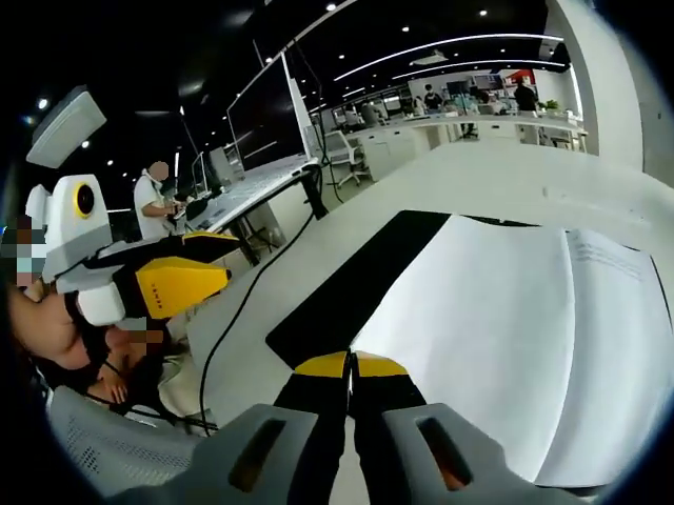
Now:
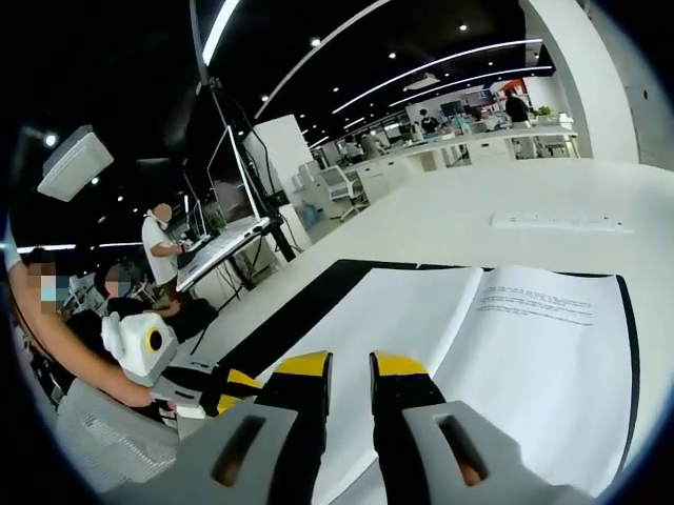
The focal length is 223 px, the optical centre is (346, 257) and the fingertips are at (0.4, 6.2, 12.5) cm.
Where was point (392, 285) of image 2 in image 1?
[480, 236]
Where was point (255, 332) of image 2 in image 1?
[326, 284]
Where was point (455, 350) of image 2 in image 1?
[579, 290]
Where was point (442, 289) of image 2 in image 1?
[540, 242]
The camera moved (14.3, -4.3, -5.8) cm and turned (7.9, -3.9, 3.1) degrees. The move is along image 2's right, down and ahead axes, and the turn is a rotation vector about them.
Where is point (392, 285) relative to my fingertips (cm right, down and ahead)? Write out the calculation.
In image 1: (480, 236)
Lens distortion: too large to triangulate
Depth by eye ~ 29.9 cm
Right of the camera ~ 6.3 cm
Down from the camera ~ 3.9 cm
Offset = (right, down, depth) - fingertips = (6.3, 3.9, 29.9) - (0.4, 6.2, 12.5) = (5.9, -2.3, 17.4) cm
Between the fingers? no
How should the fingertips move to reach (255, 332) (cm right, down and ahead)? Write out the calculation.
In image 1: (326, 284)
Lens distortion: too large to triangulate
Depth by eye ~ 33.2 cm
Right of the camera ~ -15.1 cm
Down from the camera ~ 12.5 cm
Offset = (right, down, depth) - fingertips = (-15.1, 12.5, 33.2) - (0.4, 6.2, 12.5) = (-15.5, 6.3, 20.7) cm
Between the fingers? no
